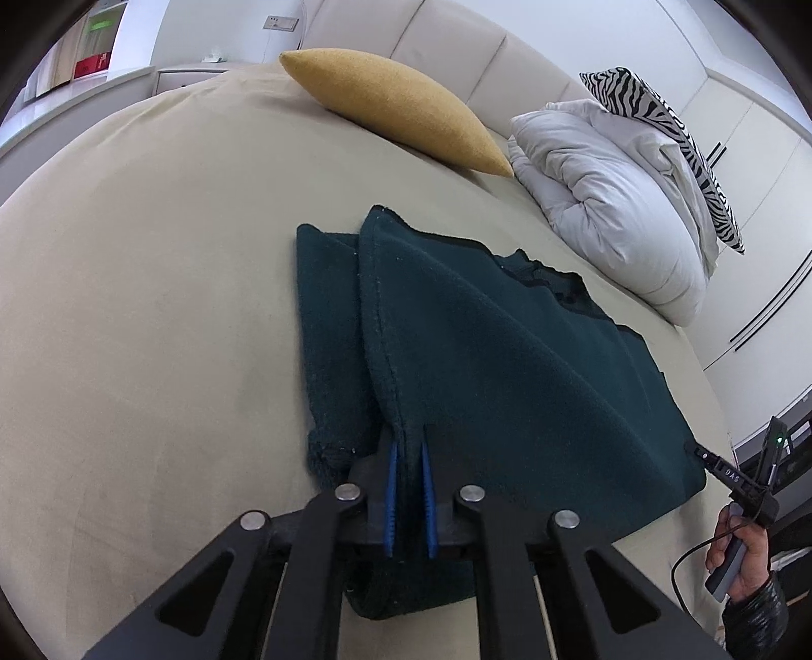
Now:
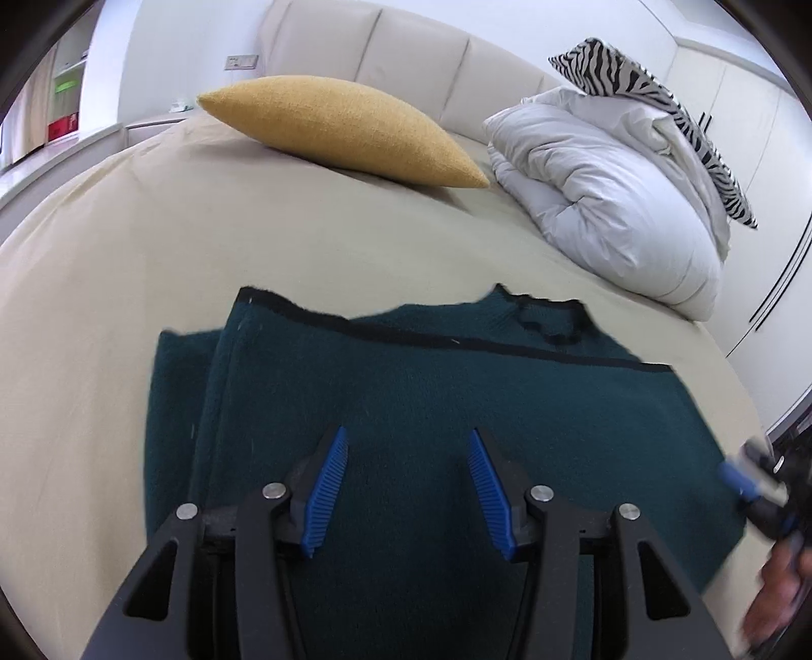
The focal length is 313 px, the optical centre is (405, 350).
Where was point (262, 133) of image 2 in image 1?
[330, 97]
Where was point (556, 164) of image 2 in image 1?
[570, 167]
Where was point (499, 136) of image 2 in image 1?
[522, 134]
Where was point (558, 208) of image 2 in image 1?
[566, 204]
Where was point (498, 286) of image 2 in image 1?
[519, 250]
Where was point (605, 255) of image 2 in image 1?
[601, 248]
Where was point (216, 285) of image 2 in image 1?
[329, 205]
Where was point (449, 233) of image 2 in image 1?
[481, 207]
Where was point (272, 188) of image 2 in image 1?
[346, 145]
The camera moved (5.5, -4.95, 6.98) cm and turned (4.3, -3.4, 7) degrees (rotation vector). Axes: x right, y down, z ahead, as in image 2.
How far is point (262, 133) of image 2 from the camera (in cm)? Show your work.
Match in image 1: (330, 97)
Lens distortion: too large to triangulate
Depth by eye: about 30.8 cm
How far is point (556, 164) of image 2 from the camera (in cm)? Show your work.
Match in image 1: (570, 167)
Lens distortion: too large to triangulate
Depth by eye: about 42.8 cm
